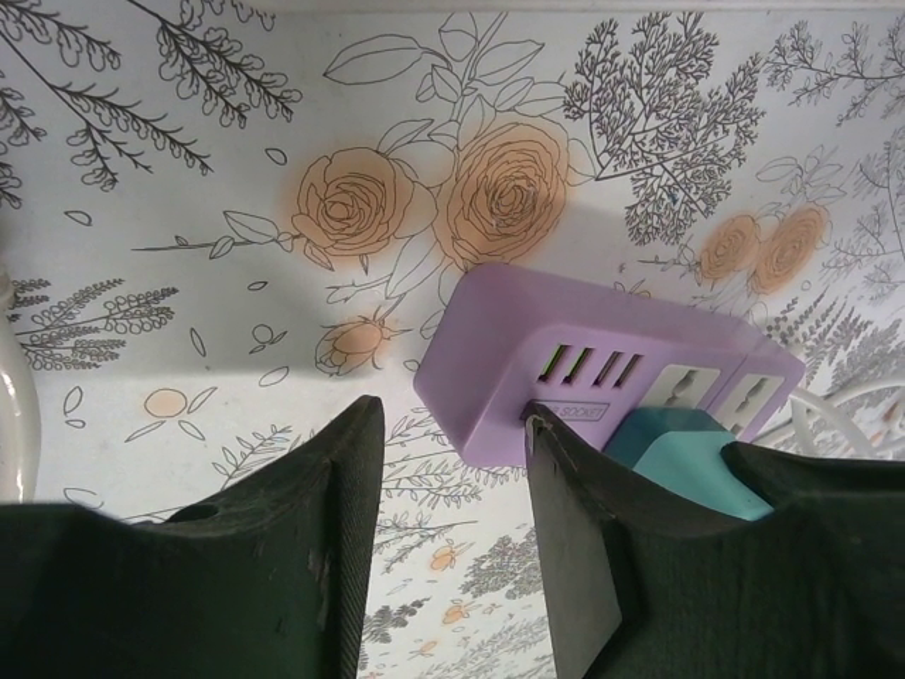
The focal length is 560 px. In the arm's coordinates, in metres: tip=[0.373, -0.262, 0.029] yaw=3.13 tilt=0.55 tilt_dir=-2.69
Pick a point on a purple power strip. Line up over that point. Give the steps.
Purple power strip: pixel (495, 326)
Spot straight below the gripper: (451, 410)
Error right in the image ≈ 0.012 m
Error up in the image ≈ 0.025 m
Image right, in the arm's axes = (cos(yaw), sin(yaw)) = (cos(3.13), sin(3.13)) = (-1.000, 0.012)
Image up, in the arm's axes = (-sin(yaw), cos(yaw)) = (-0.012, -1.000)
Move = error right × image right + error up × image up = 0.012 × (-1.000, 0.012) + 0.025 × (-0.012, -1.000) = (-0.012, -0.025) m
Goal = tip + move = (0.373, -0.262) + (-0.012, -0.025) = (0.361, -0.287) m
Distance to move = √((-0.012)² + (-0.025)²) = 0.028 m
Lined up before the move (within 0.02 m)? 0.028 ≥ 0.02, so no
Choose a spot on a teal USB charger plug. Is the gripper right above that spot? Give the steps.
Teal USB charger plug: pixel (679, 446)
Spot straight below the gripper: (451, 410)
Error right in the image ≈ 0.058 m
Error up in the image ≈ -0.016 m
Image right, in the arm's axes = (cos(yaw), sin(yaw)) = (cos(3.13), sin(3.13)) = (-1.000, 0.012)
Image up, in the arm's axes = (-sin(yaw), cos(yaw)) = (-0.012, -1.000)
Move = error right × image right + error up × image up = 0.058 × (-1.000, 0.012) + (-0.016) × (-0.012, -1.000) = (-0.058, 0.017) m
Goal = tip + move = (0.373, -0.262) + (-0.058, 0.017) = (0.315, -0.245) m
Distance to move = √((-0.058)² + 0.017²) = 0.060 m
Lined up (within 0.02 m)? 0.060 ≥ 0.02, so no
